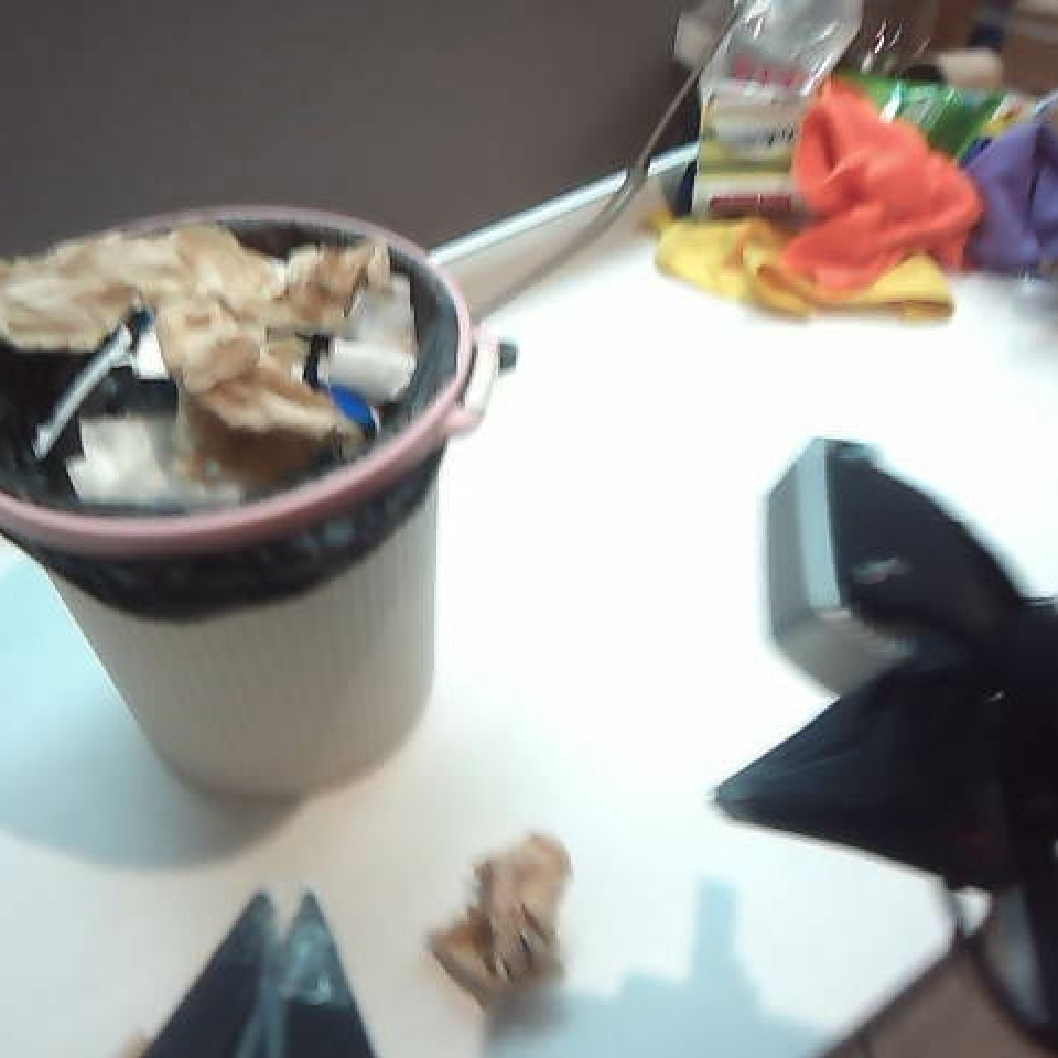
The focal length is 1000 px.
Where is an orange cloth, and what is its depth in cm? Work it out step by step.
Position in the image: (891, 199)
Edge pixels: (797, 172), (967, 234)
Apparent size = sqrt((967 - 797)^2 + (234 - 172)^2) = 181 px
True size: about 16.2 cm
Distance = focal length * true size / apparent size = 1000 * 16.2 / 181 = 89.5 cm
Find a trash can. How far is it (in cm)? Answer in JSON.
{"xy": [261, 629], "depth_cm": 44.6}
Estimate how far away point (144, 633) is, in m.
0.454
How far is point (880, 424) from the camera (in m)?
0.766
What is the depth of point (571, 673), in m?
0.627
